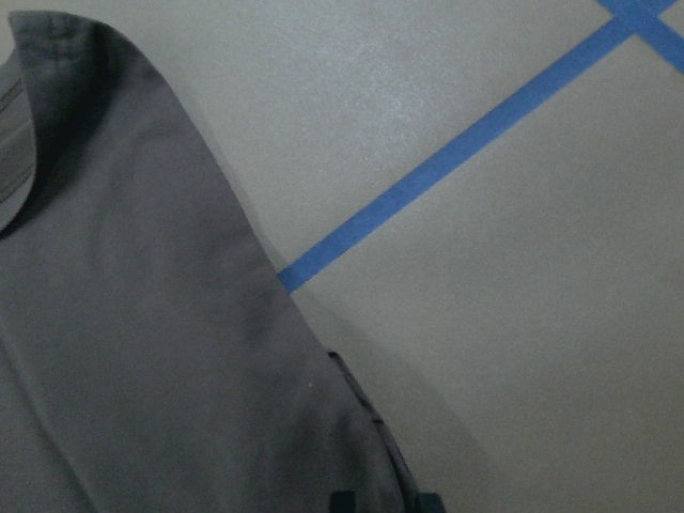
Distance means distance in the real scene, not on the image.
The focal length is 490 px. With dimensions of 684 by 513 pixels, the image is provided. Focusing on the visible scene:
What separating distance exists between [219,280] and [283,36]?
0.116 m

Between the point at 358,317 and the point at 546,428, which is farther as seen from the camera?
the point at 358,317

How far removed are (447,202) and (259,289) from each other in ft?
0.262

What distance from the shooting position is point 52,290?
22.3 cm

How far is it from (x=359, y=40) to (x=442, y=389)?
0.149 metres

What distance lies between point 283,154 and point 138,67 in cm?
8.7

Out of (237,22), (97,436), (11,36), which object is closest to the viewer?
(97,436)

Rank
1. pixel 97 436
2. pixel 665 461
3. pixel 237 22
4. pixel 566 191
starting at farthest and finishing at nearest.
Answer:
pixel 237 22
pixel 97 436
pixel 566 191
pixel 665 461

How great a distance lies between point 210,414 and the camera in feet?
0.613

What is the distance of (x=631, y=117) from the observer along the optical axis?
0.176m

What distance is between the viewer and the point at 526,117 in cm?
18.7

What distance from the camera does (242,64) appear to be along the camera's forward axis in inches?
9.01

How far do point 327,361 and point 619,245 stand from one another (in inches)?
4.29

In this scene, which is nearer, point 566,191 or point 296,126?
point 566,191

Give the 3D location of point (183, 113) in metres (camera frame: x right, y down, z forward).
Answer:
(-0.074, -0.065, 0.228)

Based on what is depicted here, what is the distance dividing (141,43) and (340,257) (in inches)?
6.19

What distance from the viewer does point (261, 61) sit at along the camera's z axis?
22.6 centimetres

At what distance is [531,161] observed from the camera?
0.598 feet

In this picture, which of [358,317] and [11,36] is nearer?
[358,317]

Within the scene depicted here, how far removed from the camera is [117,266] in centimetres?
21.2

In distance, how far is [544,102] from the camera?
0.611 feet

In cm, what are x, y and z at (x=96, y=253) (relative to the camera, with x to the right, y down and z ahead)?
(-10.9, 0.0, 21.8)

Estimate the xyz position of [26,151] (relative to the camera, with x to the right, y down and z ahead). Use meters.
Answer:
(-0.158, -0.052, 0.245)
